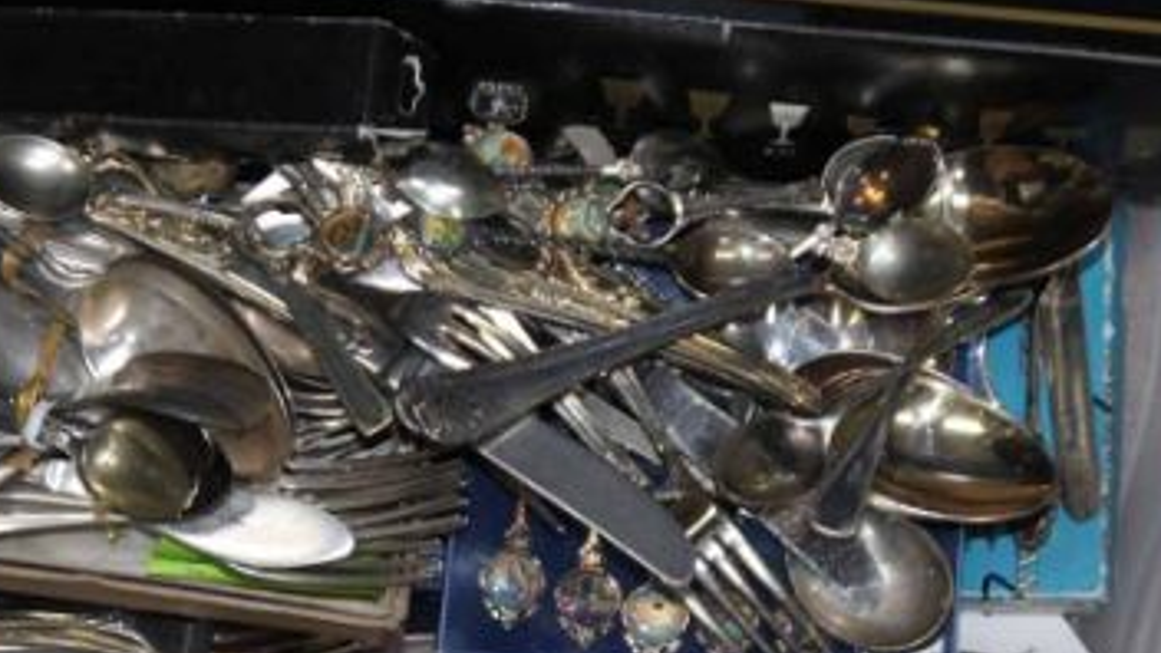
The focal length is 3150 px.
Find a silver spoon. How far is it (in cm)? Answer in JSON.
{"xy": [621, 347], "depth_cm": 92.0}
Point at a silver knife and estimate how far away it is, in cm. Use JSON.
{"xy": [1070, 394], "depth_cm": 97.8}
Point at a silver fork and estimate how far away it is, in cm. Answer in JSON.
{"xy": [710, 545], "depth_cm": 95.0}
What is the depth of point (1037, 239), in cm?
95.4
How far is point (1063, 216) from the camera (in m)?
0.95
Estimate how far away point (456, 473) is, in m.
0.95
